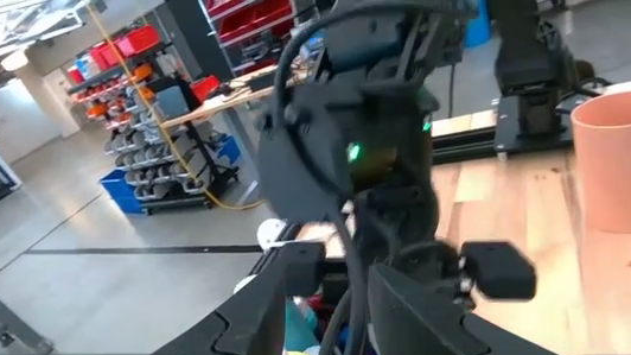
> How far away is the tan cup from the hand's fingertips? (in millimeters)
Approximately 380 mm.
